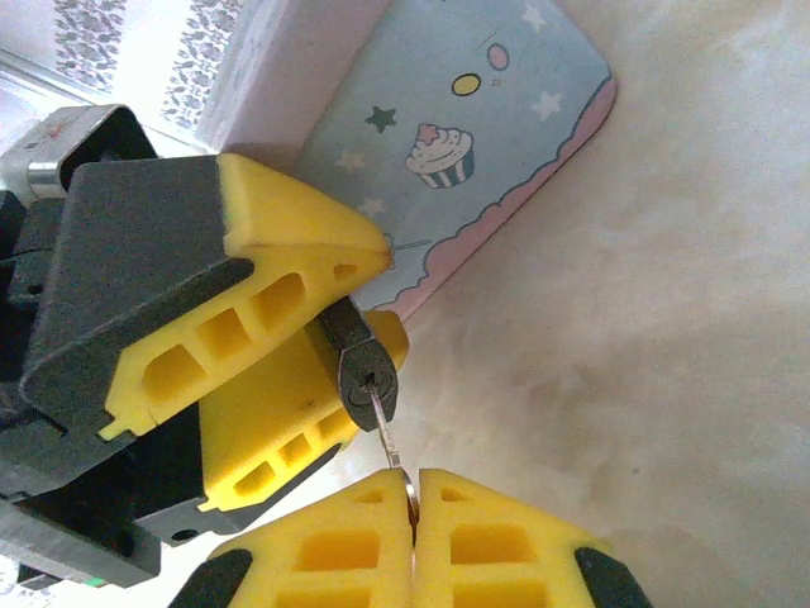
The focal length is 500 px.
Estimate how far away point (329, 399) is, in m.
0.115
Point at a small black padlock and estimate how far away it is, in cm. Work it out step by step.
Position in the image: (362, 367)
Opposite edges: (339, 369), (389, 355)
Size in pixels = √((389 − 339)² + (369 − 355)²) = 52 px
Physical size ≈ 1.2 cm
Distance = focal length × physical size ÷ size in pixels = 500 × 1.2 ÷ 52 = 11.5 cm
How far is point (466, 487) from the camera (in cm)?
8.2
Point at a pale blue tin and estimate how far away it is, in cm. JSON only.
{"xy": [481, 141], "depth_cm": 11.9}
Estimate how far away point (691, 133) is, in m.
0.099
